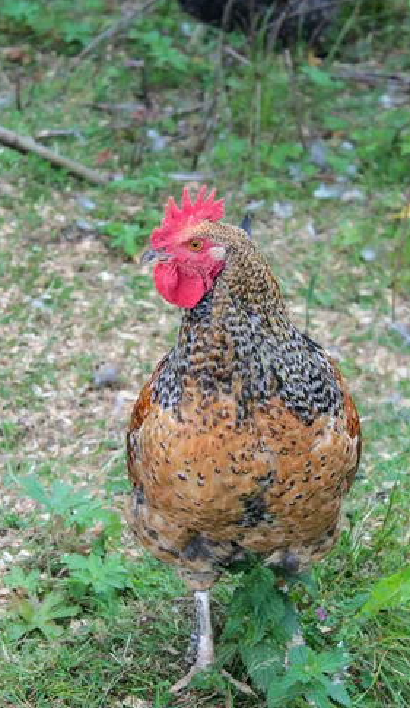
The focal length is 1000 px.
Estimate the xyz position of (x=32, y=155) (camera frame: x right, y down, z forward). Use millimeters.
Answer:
(-977, -1126, 5641)

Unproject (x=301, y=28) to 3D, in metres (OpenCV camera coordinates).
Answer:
(0.64, -2.17, 6.62)

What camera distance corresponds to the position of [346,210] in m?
5.82

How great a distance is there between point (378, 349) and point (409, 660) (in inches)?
81.5

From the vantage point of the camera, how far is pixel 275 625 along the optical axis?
112 inches

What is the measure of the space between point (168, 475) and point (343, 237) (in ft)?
10.6

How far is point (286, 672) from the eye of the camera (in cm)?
288

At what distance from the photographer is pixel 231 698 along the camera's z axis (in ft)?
10.1

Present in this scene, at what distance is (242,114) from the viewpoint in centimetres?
621

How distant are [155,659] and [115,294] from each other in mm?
2246

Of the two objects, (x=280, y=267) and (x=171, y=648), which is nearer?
(x=171, y=648)

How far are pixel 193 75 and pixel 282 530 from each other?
4654 mm

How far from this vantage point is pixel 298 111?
586 cm

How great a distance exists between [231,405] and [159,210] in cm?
319

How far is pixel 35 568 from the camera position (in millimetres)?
3632

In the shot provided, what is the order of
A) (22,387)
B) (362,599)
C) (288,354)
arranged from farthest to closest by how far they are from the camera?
(22,387)
(362,599)
(288,354)

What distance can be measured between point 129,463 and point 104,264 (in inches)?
96.9

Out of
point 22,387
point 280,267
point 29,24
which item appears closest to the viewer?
point 22,387

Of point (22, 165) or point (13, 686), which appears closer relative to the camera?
point (13, 686)

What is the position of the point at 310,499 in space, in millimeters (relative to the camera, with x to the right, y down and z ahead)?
(275, 381, 2635)

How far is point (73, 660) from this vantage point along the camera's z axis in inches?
126

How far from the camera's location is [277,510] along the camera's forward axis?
8.55ft

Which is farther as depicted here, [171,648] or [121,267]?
[121,267]
